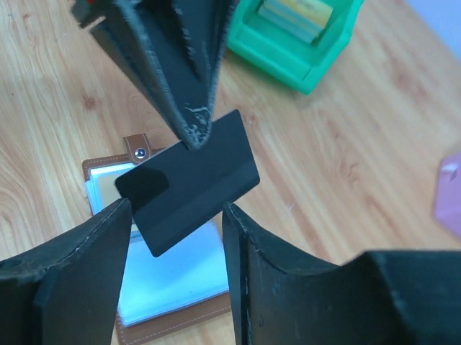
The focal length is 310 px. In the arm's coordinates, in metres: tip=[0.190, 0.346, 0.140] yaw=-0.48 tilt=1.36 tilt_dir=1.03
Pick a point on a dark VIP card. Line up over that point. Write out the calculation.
Dark VIP card: at (178, 187)
Spot straight below the gripper: (165, 223)
Offset right in the picture ≈ 0.004 m
Offset up in the picture ≈ 0.018 m
Picture right, in the arm's axes = (cos(yaw), sin(yaw)) = (cos(-0.48), sin(-0.48)) = (0.887, -0.462)
Picture up, in the arm's axes = (-sin(yaw), cos(yaw)) = (0.462, 0.887)
Move = offset right * picture right + offset up * picture up = 0.004 * (0.887, -0.462) + 0.018 * (0.462, 0.887) = (0.012, 0.014) m
Goal = tip + move = (0.190, 0.346) + (0.012, 0.014) = (0.202, 0.360) m
Length of the move = sqrt(0.012^2 + 0.014^2) = 0.018 m
Already lined up (within 0.02 m)? 0.018 < 0.02, so yes
